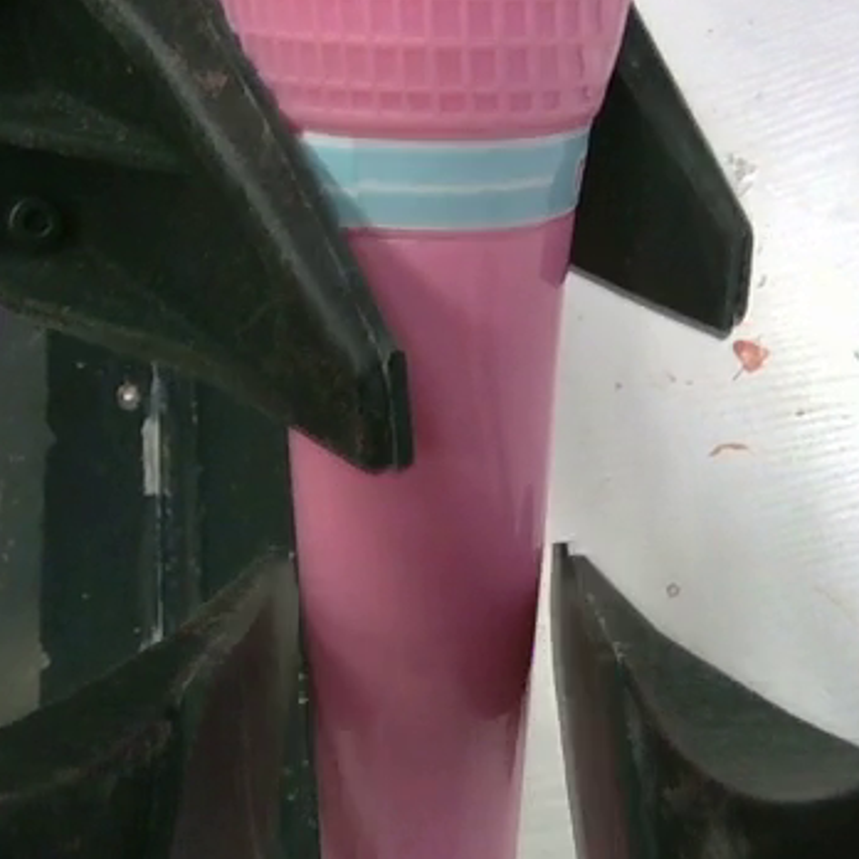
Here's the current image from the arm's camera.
Operator: How close are the fingertips to the pink microphone, distance-wise, in cm?
Robot: It's 8.9 cm.
